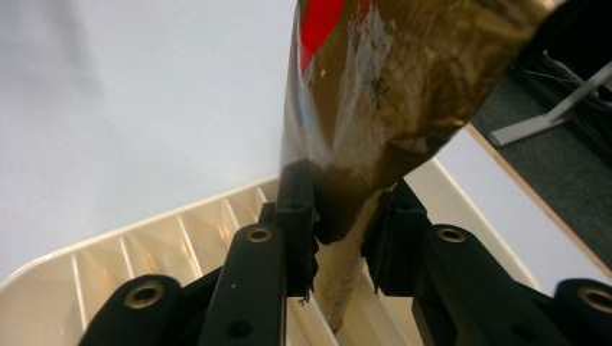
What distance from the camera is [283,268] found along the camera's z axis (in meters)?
0.064

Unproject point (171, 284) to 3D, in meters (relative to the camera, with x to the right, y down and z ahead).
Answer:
(-0.026, 0.022, 0.061)

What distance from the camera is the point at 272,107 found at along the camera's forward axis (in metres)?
0.307

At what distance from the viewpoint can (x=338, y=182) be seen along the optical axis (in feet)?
0.246

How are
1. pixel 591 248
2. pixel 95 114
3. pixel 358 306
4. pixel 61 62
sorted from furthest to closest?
pixel 591 248 → pixel 61 62 → pixel 95 114 → pixel 358 306

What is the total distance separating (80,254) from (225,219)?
0.248 ft

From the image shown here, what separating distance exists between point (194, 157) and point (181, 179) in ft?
0.074

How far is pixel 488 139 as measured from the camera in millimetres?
1307

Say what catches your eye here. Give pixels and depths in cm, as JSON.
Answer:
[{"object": "cream slotted tray", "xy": [108, 260], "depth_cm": 16.9}]

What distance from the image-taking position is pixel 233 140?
27.8 cm

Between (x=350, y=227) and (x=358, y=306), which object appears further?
(x=358, y=306)

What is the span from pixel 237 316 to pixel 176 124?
0.839ft

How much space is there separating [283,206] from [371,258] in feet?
0.100

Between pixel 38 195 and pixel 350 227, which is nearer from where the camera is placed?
pixel 350 227

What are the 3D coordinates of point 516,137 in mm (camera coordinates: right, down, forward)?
(880, -146, 1303)

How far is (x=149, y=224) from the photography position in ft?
0.574

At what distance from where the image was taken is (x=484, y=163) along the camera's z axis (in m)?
0.319

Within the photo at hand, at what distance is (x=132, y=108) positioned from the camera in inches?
10.88
